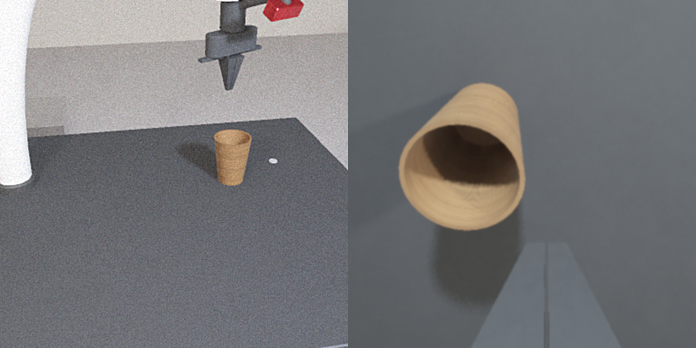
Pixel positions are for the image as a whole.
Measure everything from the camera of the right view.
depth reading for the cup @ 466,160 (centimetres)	39.4
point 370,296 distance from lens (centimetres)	50.3
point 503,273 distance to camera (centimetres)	48.1
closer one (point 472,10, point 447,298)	point 472,10
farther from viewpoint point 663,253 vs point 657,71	point 663,253
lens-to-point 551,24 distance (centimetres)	37.0
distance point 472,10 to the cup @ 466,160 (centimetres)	11.1
